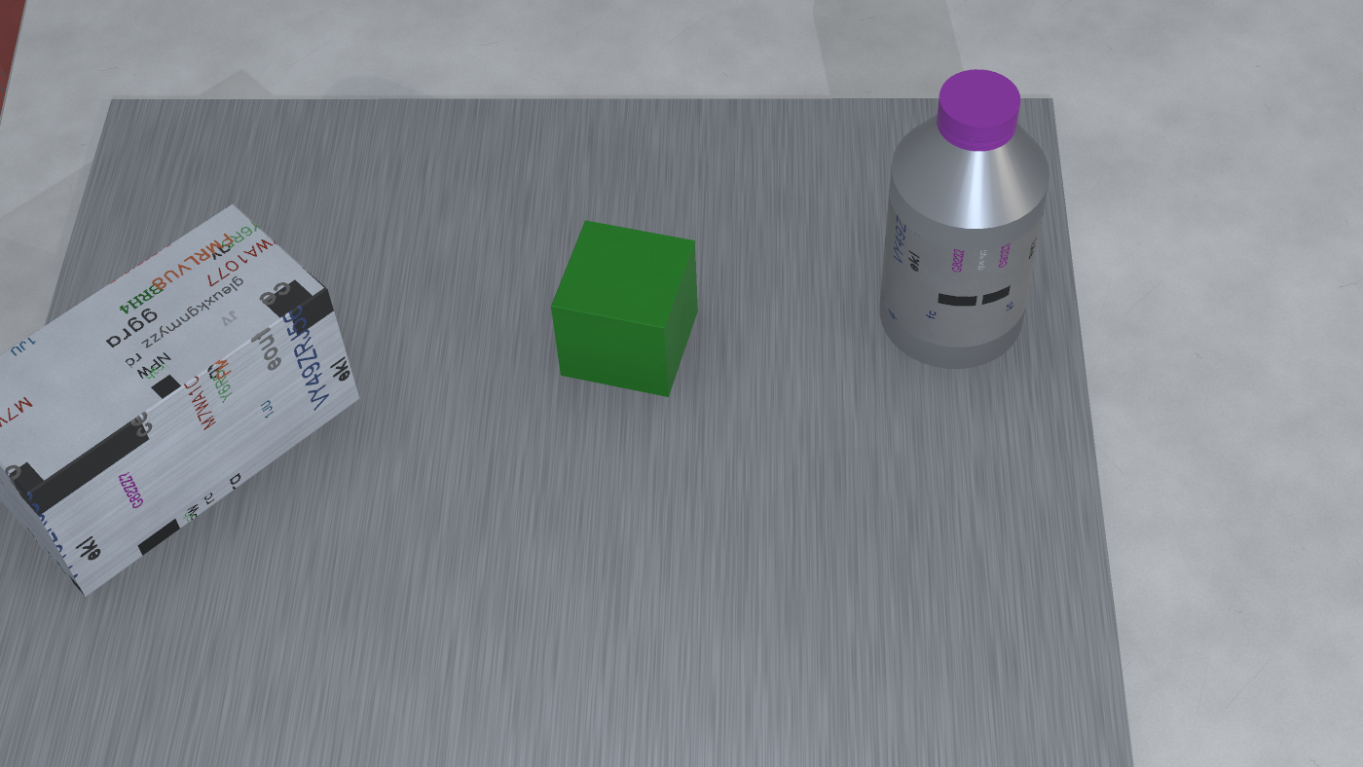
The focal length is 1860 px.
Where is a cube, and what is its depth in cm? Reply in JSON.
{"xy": [625, 308], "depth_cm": 74.0}
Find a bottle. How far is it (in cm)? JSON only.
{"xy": [963, 226], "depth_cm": 70.5}
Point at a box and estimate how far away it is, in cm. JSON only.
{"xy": [165, 395], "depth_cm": 68.9}
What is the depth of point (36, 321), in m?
0.810
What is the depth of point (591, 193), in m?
0.841
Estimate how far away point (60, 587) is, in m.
0.727
